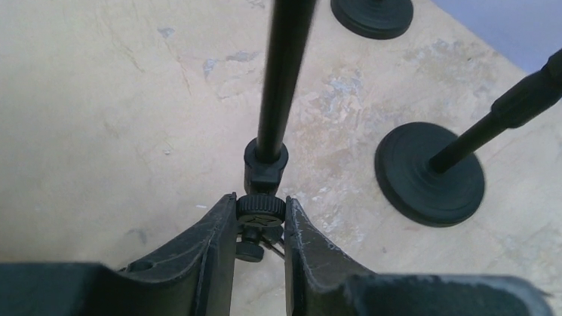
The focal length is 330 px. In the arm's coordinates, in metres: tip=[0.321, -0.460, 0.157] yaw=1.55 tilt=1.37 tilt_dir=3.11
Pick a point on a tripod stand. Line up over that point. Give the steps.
Tripod stand: pixel (283, 58)
Going straight down, the gripper lands at: (261, 204)
Gap right in the image ≈ 0.002 m
Gap up in the image ≈ 0.010 m
Image right, in the arm's axes = (cos(yaw), sin(yaw)) = (cos(1.55), sin(1.55)) = (0.021, 1.000)
Image up, in the arm's axes = (-sin(yaw), cos(yaw)) = (-1.000, 0.021)
Move = gap right * image right + gap up * image up = 0.002 * (0.021, 1.000) + 0.010 * (-1.000, 0.021) = (-0.010, 0.002) m
Goal = tip + move = (0.321, -0.460) + (-0.010, 0.002) = (0.311, -0.458) m
Distance to move = sqrt((-0.010)^2 + 0.002^2) = 0.010 m
Lined up before moving (within 0.02 m)? 0.010 < 0.02, so yes
